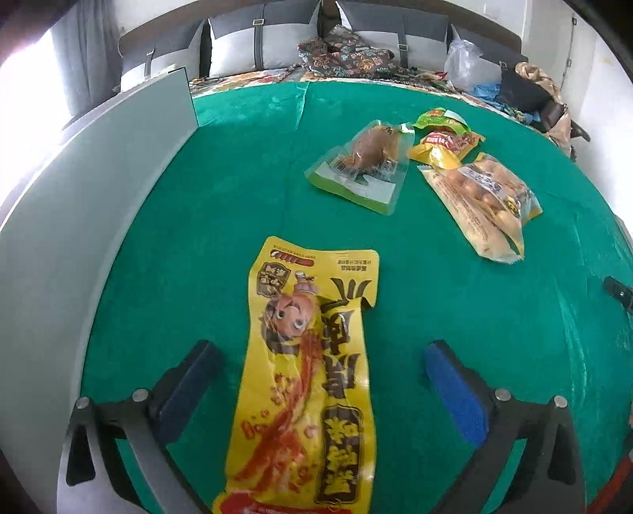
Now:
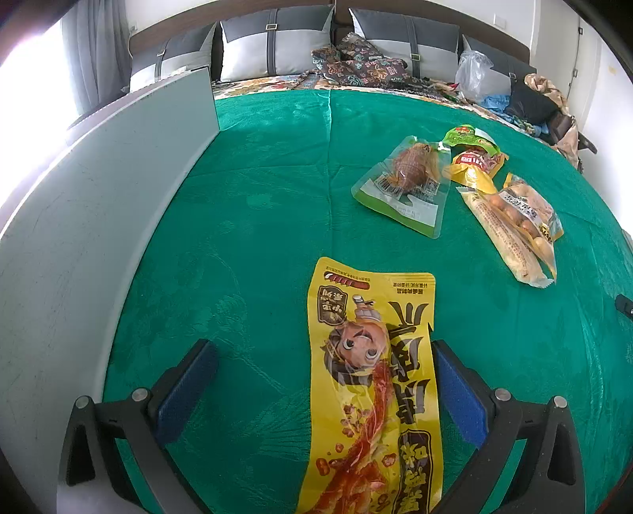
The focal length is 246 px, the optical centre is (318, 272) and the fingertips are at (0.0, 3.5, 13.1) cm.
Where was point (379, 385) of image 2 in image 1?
[306, 355]
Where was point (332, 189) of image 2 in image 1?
[290, 173]
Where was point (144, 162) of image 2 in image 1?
[124, 157]
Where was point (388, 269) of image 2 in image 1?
[335, 247]
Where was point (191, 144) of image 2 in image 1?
[169, 140]
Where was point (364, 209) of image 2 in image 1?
[318, 190]
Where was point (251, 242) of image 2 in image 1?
[213, 224]
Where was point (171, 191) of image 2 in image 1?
[150, 182]
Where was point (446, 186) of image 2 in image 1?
[404, 165]
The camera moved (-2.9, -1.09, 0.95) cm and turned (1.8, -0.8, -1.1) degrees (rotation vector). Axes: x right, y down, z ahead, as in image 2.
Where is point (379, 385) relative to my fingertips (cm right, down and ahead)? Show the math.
Match in image 1: (306, 355)
Lens distortion: too large to triangulate
Depth ≈ 9.2 cm
Right of the camera ≈ 2.5 cm
Down from the camera ≈ 4.7 cm
Offset = (right, down, depth) - fingertips = (2.5, 4.7, 9.2) - (0.0, 3.5, 13.1) = (2.5, 1.2, -3.9) cm
Between the fingers? maybe
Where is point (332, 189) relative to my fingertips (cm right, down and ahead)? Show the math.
Match in image 1: (290, 173)
Lens distortion: too large to triangulate
Depth ≈ 18.6 cm
Right of the camera ≈ 1.1 cm
Down from the camera ≈ -6.6 cm
Offset = (right, down, depth) - fingertips = (1.1, -6.6, 18.6) - (0.0, 3.5, 13.1) = (1.1, -10.1, 5.5) cm
Between the fingers? no
